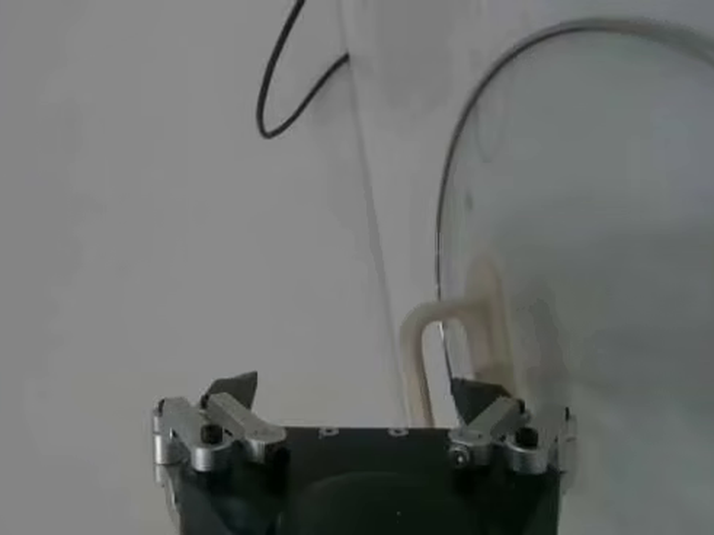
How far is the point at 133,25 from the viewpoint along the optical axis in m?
0.518

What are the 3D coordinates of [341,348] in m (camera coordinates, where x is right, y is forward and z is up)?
(-0.019, 0.548, -0.092)

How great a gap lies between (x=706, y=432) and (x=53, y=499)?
23.67 inches

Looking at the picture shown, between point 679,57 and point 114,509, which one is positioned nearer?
point 679,57

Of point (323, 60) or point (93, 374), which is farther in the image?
point (323, 60)

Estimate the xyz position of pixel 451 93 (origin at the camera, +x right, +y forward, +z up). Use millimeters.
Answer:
(56, 291, 104)

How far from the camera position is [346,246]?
549 mm

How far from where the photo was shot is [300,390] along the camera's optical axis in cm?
54.2

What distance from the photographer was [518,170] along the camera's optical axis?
219 millimetres

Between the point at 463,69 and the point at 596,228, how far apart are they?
13.8cm

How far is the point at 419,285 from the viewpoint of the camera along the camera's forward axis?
16.61 inches

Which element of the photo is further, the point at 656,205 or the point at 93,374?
the point at 93,374

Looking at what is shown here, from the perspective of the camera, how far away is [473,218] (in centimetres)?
27.3

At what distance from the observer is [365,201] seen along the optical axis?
0.553 meters

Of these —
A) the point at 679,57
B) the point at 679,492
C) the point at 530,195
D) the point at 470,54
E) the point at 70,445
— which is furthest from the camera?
the point at 70,445

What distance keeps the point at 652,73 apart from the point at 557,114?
4.5cm

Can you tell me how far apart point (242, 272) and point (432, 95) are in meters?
0.304

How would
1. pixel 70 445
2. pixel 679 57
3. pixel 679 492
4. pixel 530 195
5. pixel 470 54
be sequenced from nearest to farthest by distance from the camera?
1. pixel 679 57
2. pixel 679 492
3. pixel 530 195
4. pixel 470 54
5. pixel 70 445

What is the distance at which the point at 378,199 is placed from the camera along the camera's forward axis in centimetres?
51.5

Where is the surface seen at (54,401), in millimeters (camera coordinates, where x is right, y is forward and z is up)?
(-331, 501, -147)

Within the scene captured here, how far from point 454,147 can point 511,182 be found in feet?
0.223

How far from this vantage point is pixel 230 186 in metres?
0.533

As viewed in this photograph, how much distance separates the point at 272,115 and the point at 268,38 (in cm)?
8.9
